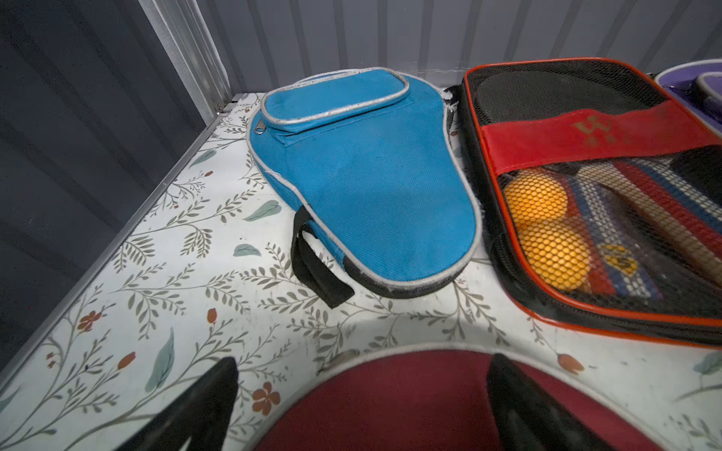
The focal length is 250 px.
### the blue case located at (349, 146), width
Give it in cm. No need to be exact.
approx. 13 centimeters

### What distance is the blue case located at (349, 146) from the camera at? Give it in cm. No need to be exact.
approx. 21 centimeters

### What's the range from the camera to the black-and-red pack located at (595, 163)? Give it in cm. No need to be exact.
approx. 18 centimeters

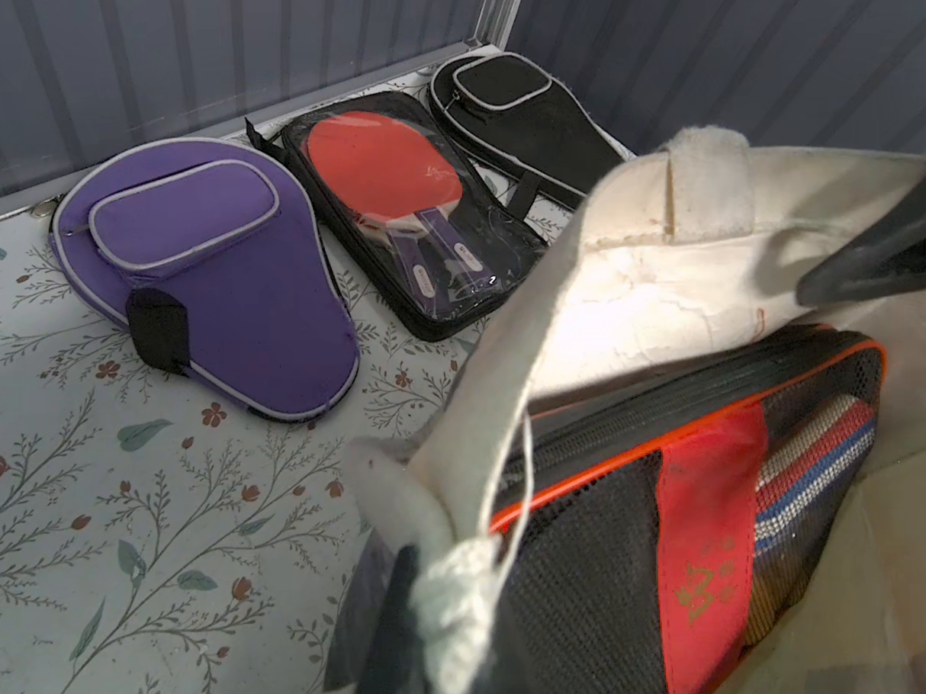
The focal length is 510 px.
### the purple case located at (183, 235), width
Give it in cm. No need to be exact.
approx. 19 centimeters

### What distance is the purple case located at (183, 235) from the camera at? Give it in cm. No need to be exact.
approx. 42 centimeters

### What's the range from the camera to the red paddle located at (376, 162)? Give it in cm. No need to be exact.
approx. 51 centimeters

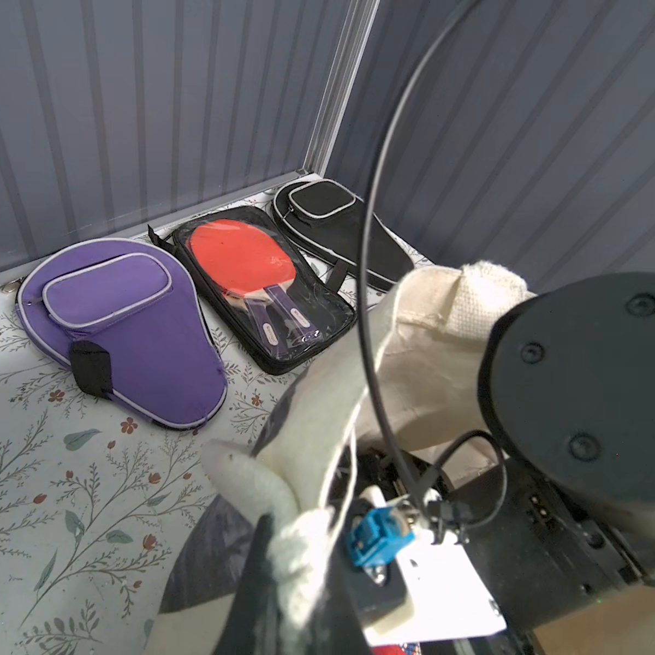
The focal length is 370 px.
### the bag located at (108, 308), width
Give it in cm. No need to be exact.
approx. 19 centimeters

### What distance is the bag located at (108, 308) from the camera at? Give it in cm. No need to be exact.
approx. 44 centimeters

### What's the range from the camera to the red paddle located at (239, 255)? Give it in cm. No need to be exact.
approx. 54 centimeters

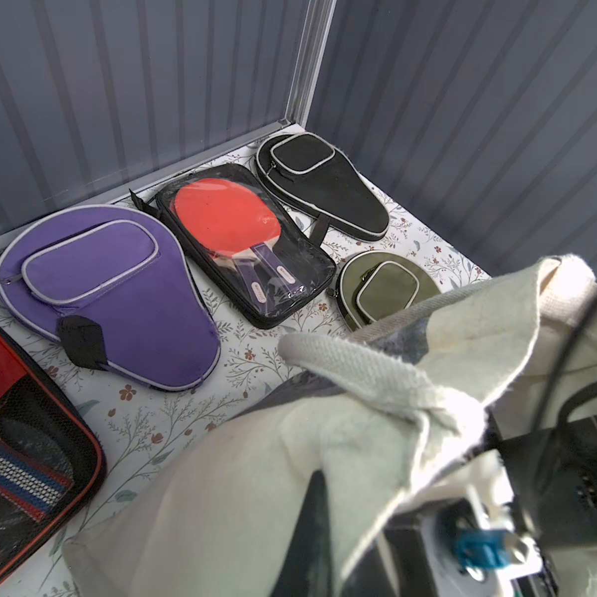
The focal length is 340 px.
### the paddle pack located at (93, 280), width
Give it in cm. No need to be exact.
approx. 19 centimeters

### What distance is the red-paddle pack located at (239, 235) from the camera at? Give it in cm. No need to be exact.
approx. 51 centimeters

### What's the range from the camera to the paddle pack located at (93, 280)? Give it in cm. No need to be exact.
approx. 41 centimeters

